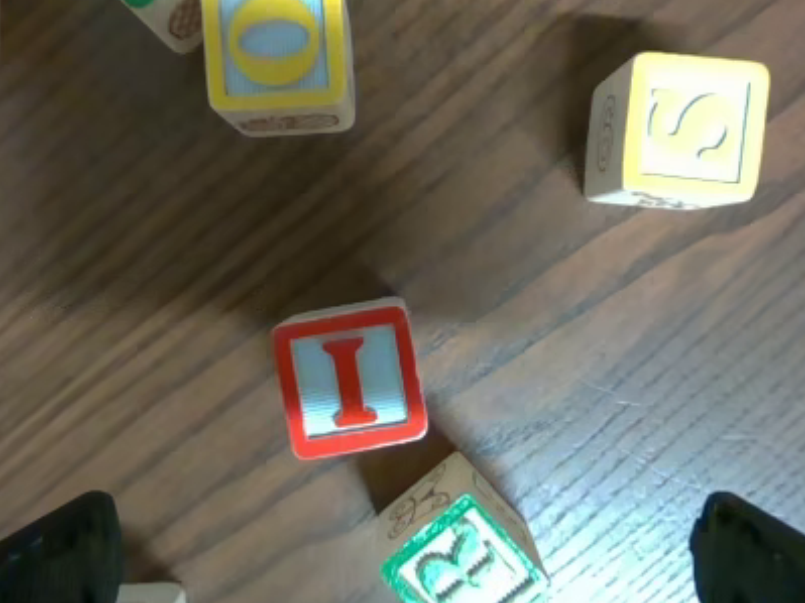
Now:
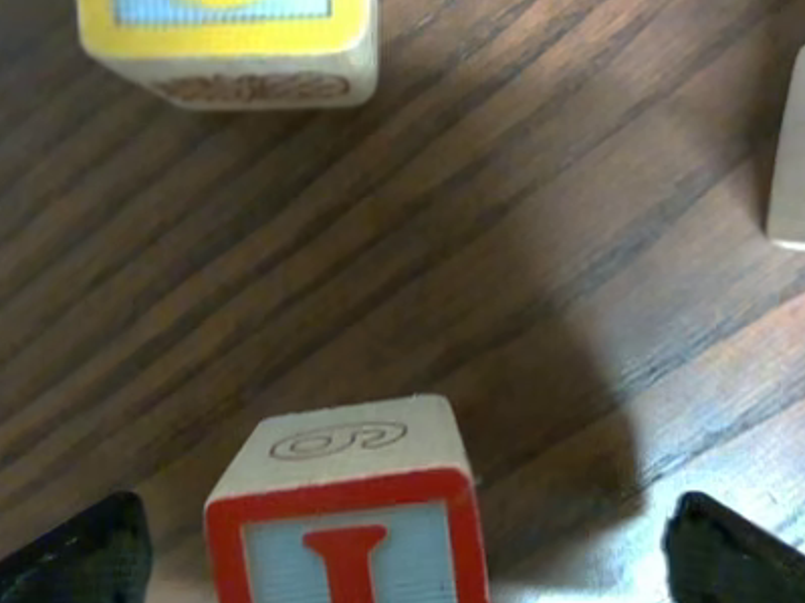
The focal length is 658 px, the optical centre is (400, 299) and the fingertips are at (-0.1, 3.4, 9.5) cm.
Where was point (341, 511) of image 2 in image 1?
[340, 330]
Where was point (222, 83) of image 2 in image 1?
[273, 121]
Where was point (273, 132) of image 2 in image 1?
[297, 149]
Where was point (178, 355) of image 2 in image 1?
[245, 279]
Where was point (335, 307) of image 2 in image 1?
[334, 249]
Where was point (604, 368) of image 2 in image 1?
[495, 279]
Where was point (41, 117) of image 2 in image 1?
[164, 146]
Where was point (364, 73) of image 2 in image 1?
[347, 114]
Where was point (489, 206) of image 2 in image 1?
[421, 187]
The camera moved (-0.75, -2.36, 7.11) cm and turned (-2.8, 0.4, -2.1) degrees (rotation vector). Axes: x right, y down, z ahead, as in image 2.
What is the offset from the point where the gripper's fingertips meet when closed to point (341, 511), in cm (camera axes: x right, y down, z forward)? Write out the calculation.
Match in image 1: (340, 330)
Lens distortion: small
Corrected for the turn = (340, 330) rotated by (2.8, -0.4, 2.1) degrees = (335, 296)
Shift in y = 296 - 511 = -215 px
Pixels from centre = 296 - 299 = -3 px
Depth = (focal length × move down - pixels from centre × move ahead) / shift = (658 × (-2.36) - (-3) × 7.11) / (-215) = (-1552.88 - (-21.33)) / (-215) = -1531.55 / (-215) = 7.1 cm
Right of the camera = (x - centre x) × depth / focal length = (341 - 400) × 7.1 / 658 = -0.6 cm
Down from the camera = (y - centre y) × depth / focal length = (511 - 299) × 7.1 / 658 = 2.3 cm
From the fingertips = (right, down, depth) - fingertips = (-0.6, 2.3, 7.1) - (-0.1, 3.4, 9.5) = (-0.5, -1.1, -2.4) cm
Between the fingers? no
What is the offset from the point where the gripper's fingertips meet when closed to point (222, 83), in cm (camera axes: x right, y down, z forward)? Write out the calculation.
Match in image 1: (273, 121)
Lens distortion: small
Corrected for the turn = (273, 121) rotated by (2.8, -0.4, 2.1) degrees = (274, 81)
Shift in x = 274 - 222 = 52 px
Pixels from centre = 274 - 400 = -126 px
Depth = (focal length × move right - pixels from centre × move ahead) / shift = (658 × (-0.75) - (-126) × 7.11) / 52 = (-493.5 - (-895.86)) / 52 = 402.36 / 52 = 7.7 cm
Right of the camera = (x - centre x) × depth / focal length = (222 - 400) × 7.7 / 658 = -2.1 cm
Down from the camera = (y - centre y) × depth / focal length = (83 - 299) × 7.7 / 658 = -2.5 cm
From the fingertips = (right, down, depth) - fingertips = (-2.1, -2.5, 7.7) - (-0.1, 3.4, 9.5) = (-2.0, -5.9, -1.8) cm
Between the fingers? no
